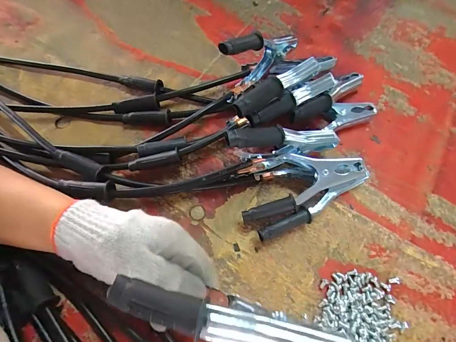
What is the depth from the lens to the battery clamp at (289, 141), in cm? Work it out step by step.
Edges: (226, 140), (339, 140)
True span across the view ≈ 13.0 cm
Span in pixels = 339 - 226 = 113 px
Focal length ≈ 270 px
Distance = focal length · true span / span in pixels = 270 · 13.0 / 113 = 31.1 cm
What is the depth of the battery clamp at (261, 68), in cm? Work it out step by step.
Edges: (233, 91), (296, 38)
True span across the view ≈ 11.2 cm
Span in pixels = √((296 - 233)² + (91 - 38)²) = 82 px
Distance = focal length · true span / span in pixels = 270 · 11.2 / 82 = 36.9 cm
